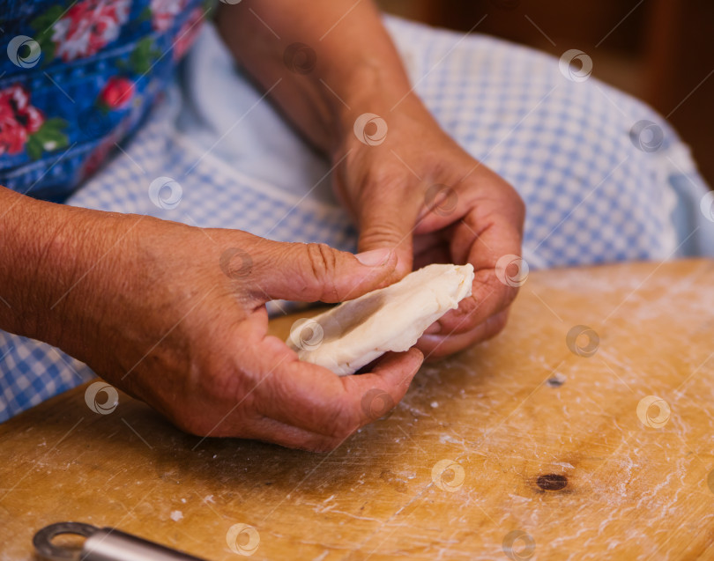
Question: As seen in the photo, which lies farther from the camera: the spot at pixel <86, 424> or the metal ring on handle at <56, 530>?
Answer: the spot at pixel <86, 424>

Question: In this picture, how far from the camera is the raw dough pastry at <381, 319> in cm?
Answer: 45.5 cm

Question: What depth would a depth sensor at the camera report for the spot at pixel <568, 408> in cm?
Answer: 50.1 cm

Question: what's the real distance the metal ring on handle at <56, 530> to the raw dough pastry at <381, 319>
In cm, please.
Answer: 15.6 cm

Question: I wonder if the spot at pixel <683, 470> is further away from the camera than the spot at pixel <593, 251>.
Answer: no

